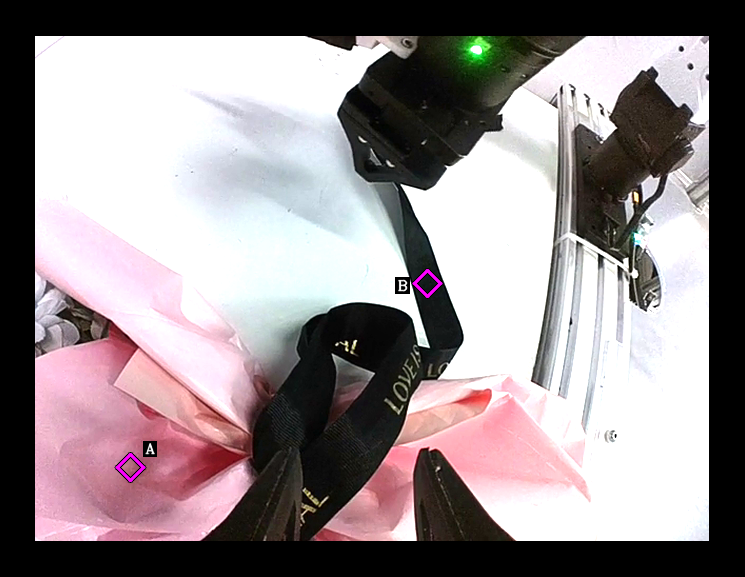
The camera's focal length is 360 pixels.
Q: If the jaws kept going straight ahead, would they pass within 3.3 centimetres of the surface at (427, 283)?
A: no
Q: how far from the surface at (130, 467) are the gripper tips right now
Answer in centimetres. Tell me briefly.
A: About 9.4 centimetres.
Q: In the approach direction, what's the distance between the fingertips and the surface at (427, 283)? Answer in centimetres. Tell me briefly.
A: 17.2 centimetres or so.
